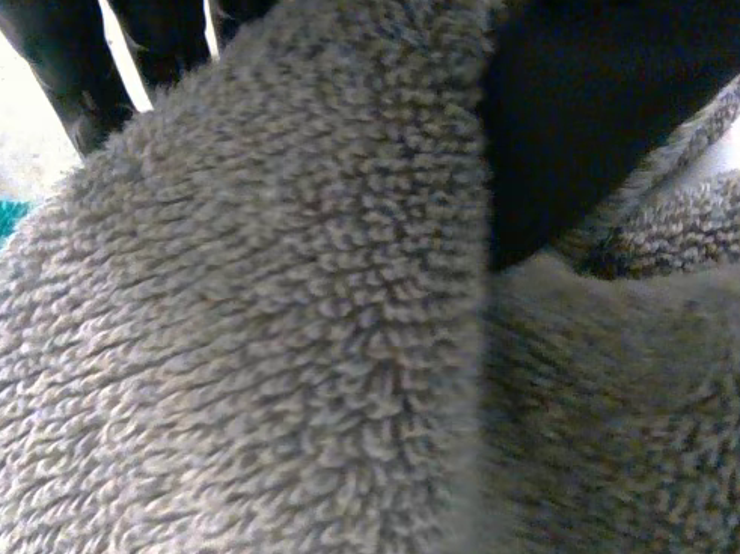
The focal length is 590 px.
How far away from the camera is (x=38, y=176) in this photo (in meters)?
0.480

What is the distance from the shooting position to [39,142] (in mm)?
473

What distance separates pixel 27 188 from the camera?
0.480 m

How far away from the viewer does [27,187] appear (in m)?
0.480
